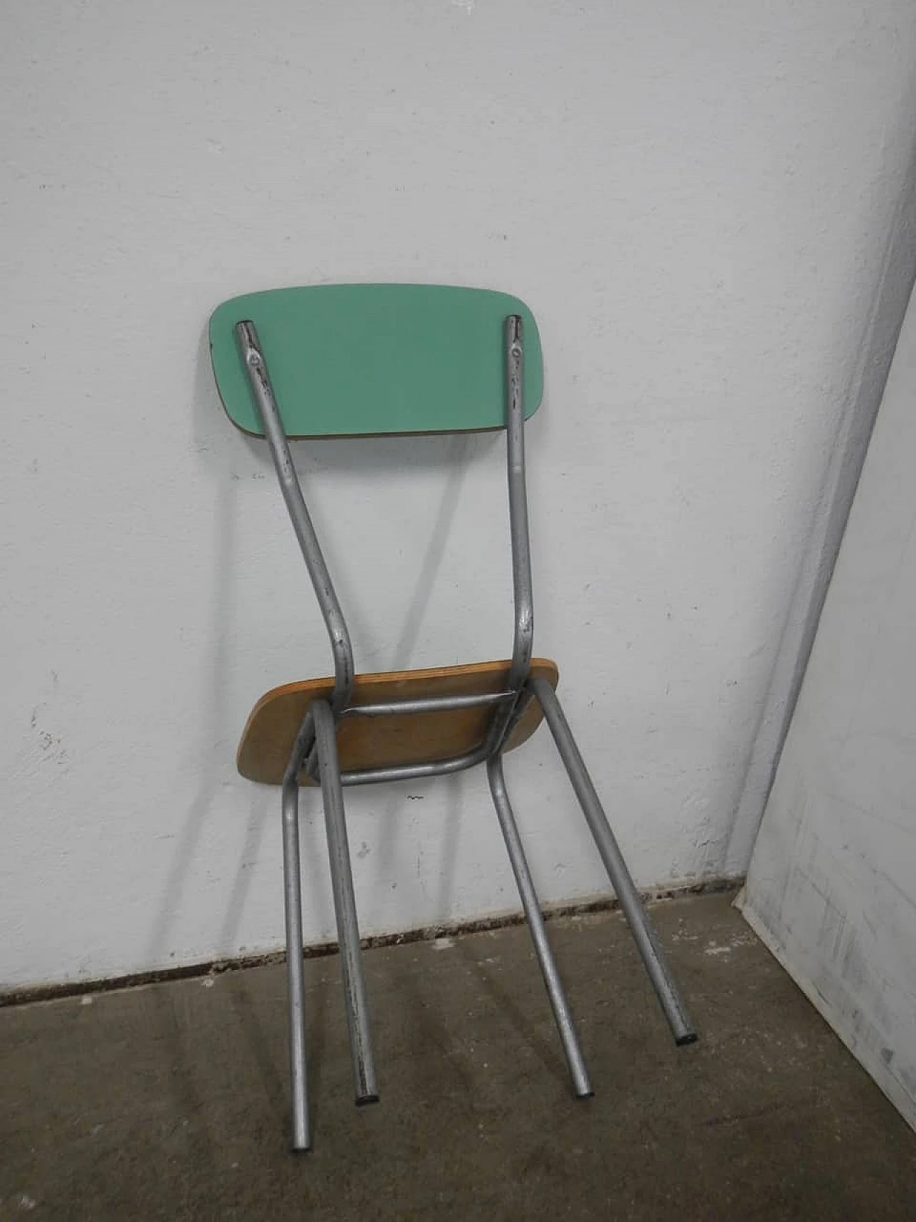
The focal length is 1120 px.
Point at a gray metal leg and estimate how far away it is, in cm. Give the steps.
Pixel: (345, 905)
Edges: (323, 700), (366, 1100)
Apparent size = sqrt((366 - 323)^2 + (1100 - 700)^2) = 402 px
True size: about 36.1 cm
Distance from the camera = focal length * true size / apparent size = 1120 * 36.1 / 402 = 100.6 cm
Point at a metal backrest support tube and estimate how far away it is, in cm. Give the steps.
Pixel: (517, 523)
Edges: (495, 750), (517, 314)
Apparent size = sqrt((517 - 495)^2 + (750 - 314)^2) = 437 px
True size: about 45.5 cm
Distance from the camera = focal length * true size / apparent size = 1120 * 45.5 / 437 = 116.6 cm
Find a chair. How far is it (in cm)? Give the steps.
Pixel: (424, 706)
Edges: (363, 285), (375, 1097)
Apparent size = sqrt((375 - 363)^2 + (1097 - 285)^2) = 812 px
True size: about 84.6 cm
Distance from the camera = focal length * true size / apparent size = 1120 * 84.6 / 812 = 116.7 cm
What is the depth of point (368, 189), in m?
1.176
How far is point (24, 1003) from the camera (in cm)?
141.1
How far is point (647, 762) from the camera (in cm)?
154.8
